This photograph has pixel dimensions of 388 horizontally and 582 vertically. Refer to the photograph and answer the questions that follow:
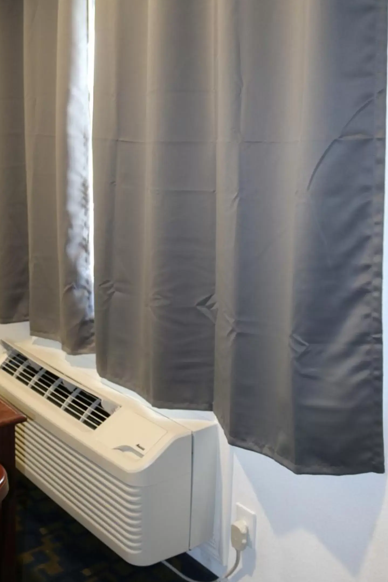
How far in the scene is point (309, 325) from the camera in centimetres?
143

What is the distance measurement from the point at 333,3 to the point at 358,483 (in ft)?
3.57

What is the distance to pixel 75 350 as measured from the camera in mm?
2200

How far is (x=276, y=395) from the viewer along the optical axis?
1.59 meters

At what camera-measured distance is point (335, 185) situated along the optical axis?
1.34m

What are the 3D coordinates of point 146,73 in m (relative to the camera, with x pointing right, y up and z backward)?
(-0.14, 0.63, -1.78)

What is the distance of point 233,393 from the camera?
1627mm

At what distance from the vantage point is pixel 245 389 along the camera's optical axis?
162 centimetres

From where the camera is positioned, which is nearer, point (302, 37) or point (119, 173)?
point (302, 37)

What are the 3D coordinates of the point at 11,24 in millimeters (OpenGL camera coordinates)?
(-705, 1032, -2355)

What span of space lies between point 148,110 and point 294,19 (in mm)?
477

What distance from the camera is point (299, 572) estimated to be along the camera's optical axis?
1749 millimetres

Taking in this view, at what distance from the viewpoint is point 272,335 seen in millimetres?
1571

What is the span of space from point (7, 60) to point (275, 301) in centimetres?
155

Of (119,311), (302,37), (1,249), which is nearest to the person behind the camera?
(302,37)

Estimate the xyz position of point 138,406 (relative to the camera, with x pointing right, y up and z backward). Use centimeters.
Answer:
(-18, -36, -203)

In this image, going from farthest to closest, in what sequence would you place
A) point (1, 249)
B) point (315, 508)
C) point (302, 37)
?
point (1, 249)
point (315, 508)
point (302, 37)

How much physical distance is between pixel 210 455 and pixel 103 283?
62 centimetres

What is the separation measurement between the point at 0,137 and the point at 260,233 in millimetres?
1377

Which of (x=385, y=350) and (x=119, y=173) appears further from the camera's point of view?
(x=119, y=173)

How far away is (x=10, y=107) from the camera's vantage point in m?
2.41

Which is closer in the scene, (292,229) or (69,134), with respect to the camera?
(292,229)

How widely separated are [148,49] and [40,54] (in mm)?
675
